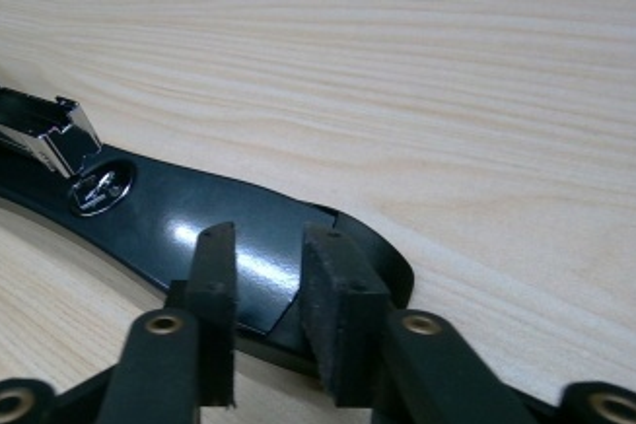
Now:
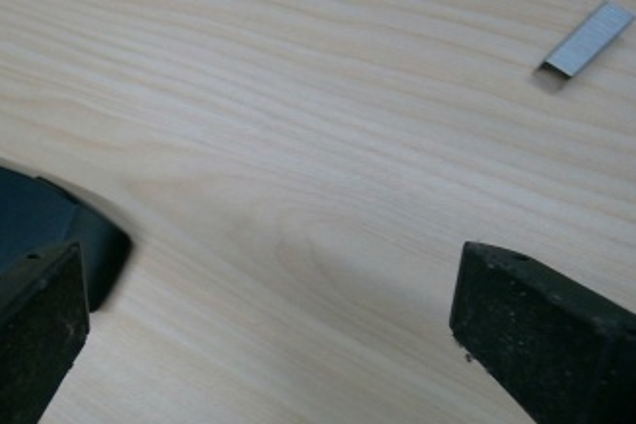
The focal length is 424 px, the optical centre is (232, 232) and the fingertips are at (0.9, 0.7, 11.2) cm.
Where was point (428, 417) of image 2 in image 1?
out of view
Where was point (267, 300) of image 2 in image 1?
out of view
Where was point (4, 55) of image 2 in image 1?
[192, 84]
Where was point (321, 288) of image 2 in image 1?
out of view
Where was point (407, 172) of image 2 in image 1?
out of view
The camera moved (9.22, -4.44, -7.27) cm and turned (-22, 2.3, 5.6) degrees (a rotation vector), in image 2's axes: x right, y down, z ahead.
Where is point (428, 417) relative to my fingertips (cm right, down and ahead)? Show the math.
Same point in image 1: out of view, so can't triangulate
Depth ≈ 15.5 cm
Right of the camera = (x - centre x) × depth / focal length = (428 - 232) × 15.5 / 424 = 7.2 cm
Down from the camera = (y - centre y) × depth / focal length = (417 - 232) × 15.5 / 424 = 6.8 cm
From the fingertips = (right, down, depth) - fingertips = (7.2, 6.8, 15.5) - (0.9, 0.7, 11.2) = (6.3, 6.1, 4.3) cm
Between the fingers? no
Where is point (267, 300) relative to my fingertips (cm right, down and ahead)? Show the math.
Same point in image 1: out of view, so can't triangulate
Depth ≈ 17.8 cm
Right of the camera = (x - centre x) × depth / focal length = (267 - 232) × 17.8 / 424 = 1.5 cm
Down from the camera = (y - centre y) × depth / focal length = (300 - 232) × 17.8 / 424 = 2.9 cm
From the fingertips = (right, down, depth) - fingertips = (1.5, 2.9, 17.8) - (0.9, 0.7, 11.2) = (0.6, 2.2, 6.6) cm
Between the fingers? no
